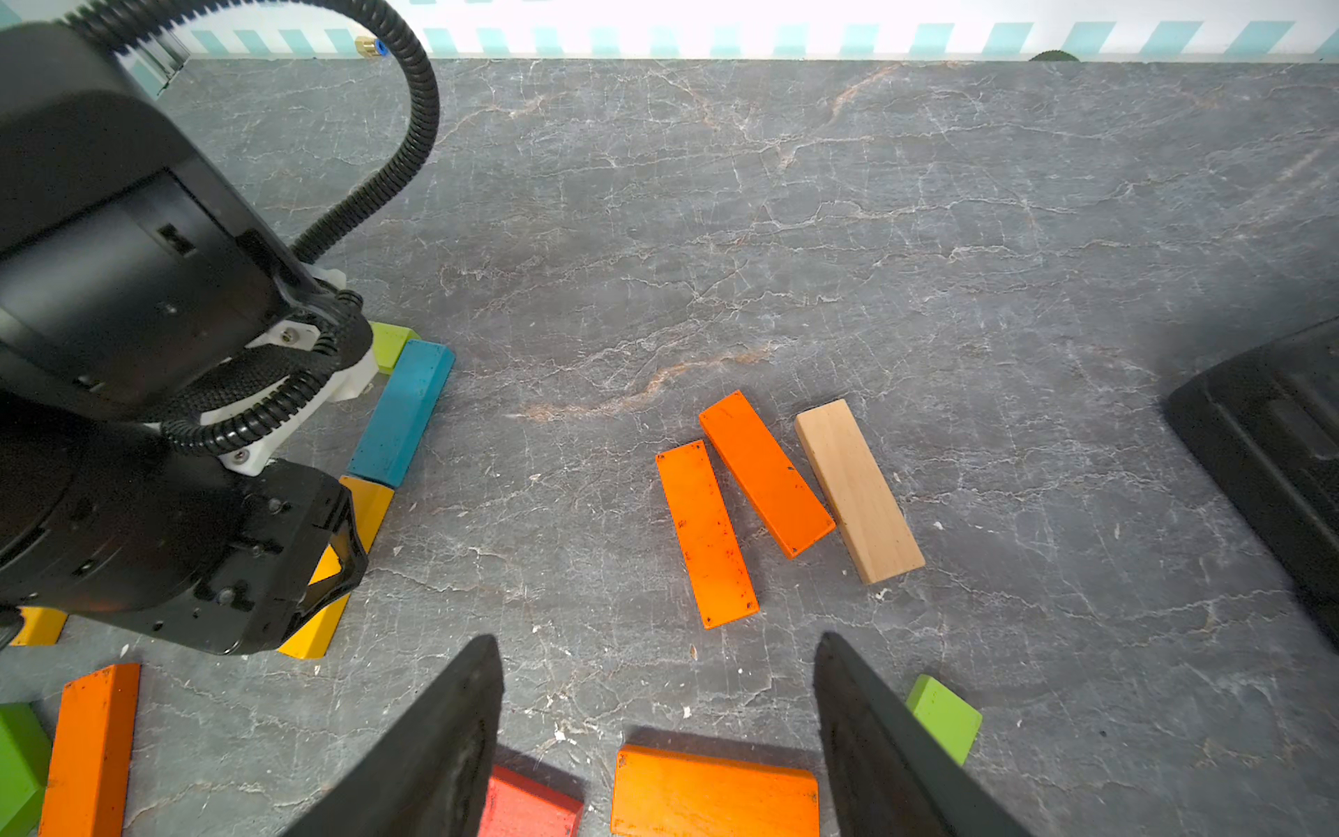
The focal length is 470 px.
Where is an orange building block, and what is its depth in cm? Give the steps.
Position in the image: (718, 573)
Edge pixels: (679, 542), (731, 526)
Apparent size = √((731 − 679)² + (542 − 526)²) = 54 px
Physical size ≈ 2.9 cm
Distance = focal length × physical size / apparent size = 470 × 2.9 / 54 = 25.2 cm
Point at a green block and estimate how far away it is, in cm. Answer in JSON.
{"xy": [941, 710], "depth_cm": 21.1}
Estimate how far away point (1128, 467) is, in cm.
25.4
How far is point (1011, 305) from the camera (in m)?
0.299
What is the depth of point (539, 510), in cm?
28.1
